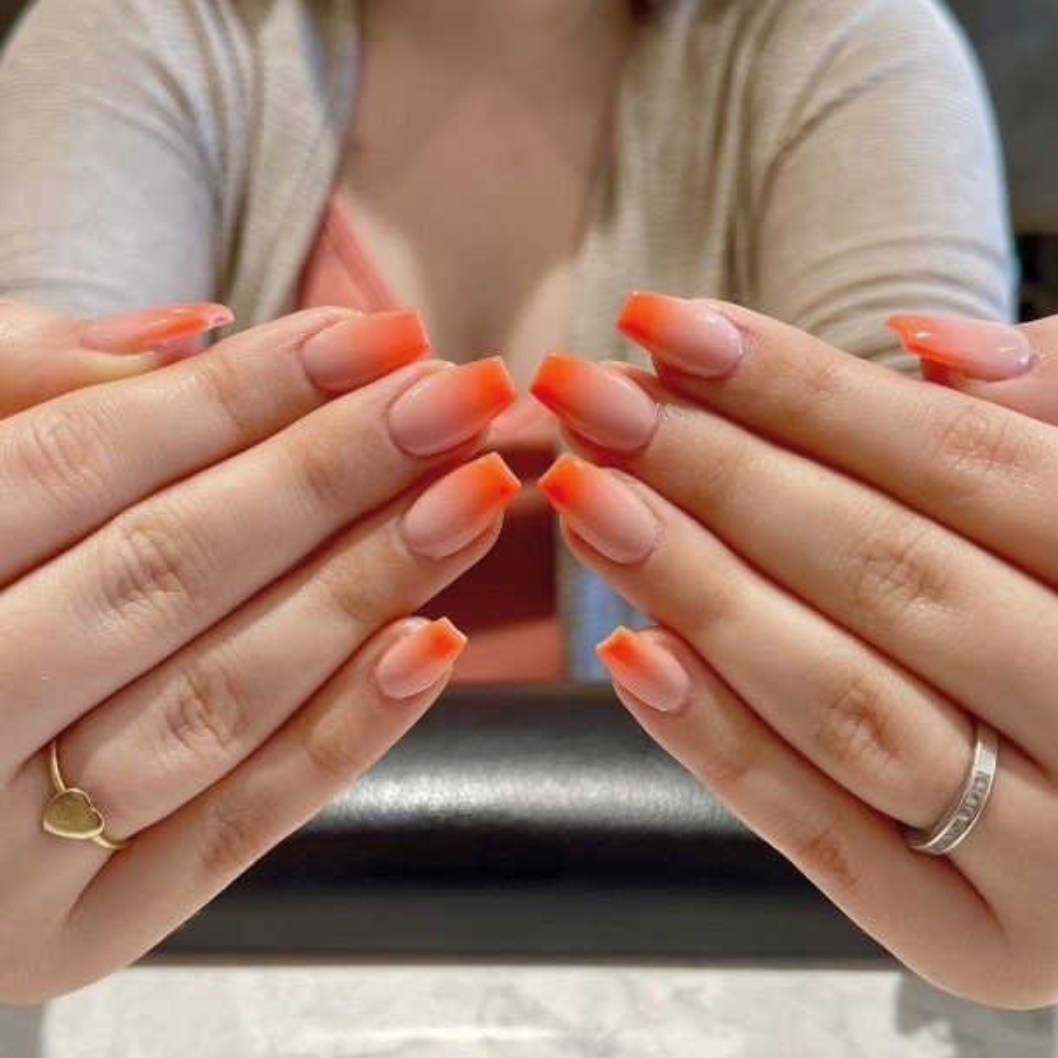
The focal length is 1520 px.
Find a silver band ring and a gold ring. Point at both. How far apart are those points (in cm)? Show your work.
Silver band ring: pixel (963, 801), depth ≈ 20.7 cm
Gold ring: pixel (73, 810), depth ≈ 20.9 cm
Difference across the image ≈ 12.2 cm
Depth difference = 20.9 − 20.7 = 0.2 cm
Straight-line distance = √(difference across the image² + depth difference²) = √(12.2² + 0.2²) = 12.2 cm
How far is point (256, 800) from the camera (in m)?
0.22
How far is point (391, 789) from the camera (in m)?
0.26
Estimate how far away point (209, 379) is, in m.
0.21
